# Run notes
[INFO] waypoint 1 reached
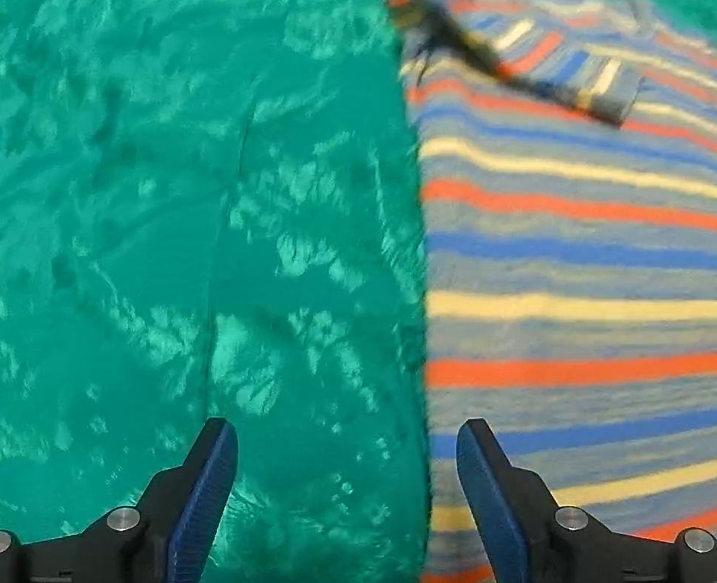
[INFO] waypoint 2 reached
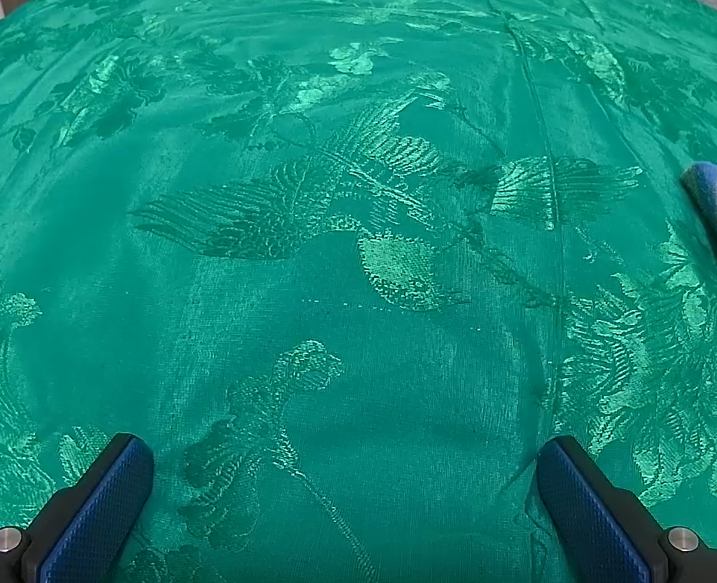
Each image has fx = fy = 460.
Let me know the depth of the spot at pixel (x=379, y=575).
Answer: Approx. 7.1 cm.
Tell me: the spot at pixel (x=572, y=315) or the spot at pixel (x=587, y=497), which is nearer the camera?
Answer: The spot at pixel (x=587, y=497).
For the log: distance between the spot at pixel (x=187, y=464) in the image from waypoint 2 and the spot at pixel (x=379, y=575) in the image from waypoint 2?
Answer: Approx. 4.4 cm.
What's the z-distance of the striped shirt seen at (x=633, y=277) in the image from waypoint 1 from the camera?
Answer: Approx. 18.2 cm.
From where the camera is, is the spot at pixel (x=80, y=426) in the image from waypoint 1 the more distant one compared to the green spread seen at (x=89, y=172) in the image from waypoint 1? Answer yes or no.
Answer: No.
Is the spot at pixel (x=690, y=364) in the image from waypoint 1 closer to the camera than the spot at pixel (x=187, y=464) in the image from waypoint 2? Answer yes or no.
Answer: No.
